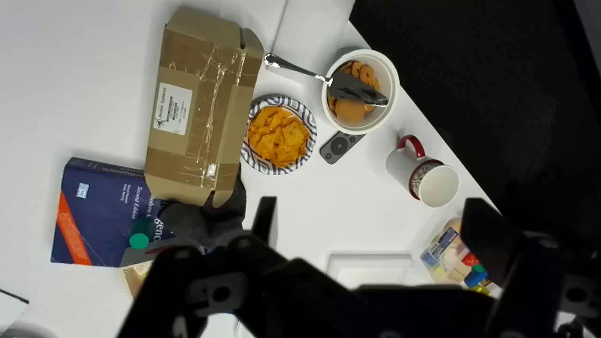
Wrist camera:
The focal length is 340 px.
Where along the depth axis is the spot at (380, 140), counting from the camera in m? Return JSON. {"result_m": 0.729}
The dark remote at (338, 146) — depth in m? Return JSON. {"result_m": 0.701}
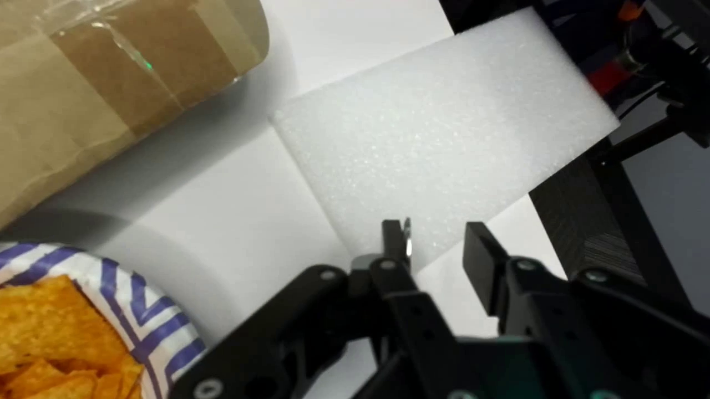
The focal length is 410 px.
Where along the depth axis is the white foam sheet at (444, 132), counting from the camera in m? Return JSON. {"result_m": 0.247}
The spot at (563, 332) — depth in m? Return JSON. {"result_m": 0.089}
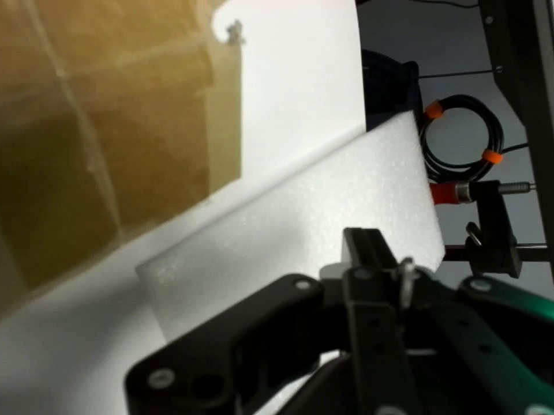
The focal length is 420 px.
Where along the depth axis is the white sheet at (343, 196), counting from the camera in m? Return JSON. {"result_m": 0.223}
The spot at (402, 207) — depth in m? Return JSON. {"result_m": 0.275}
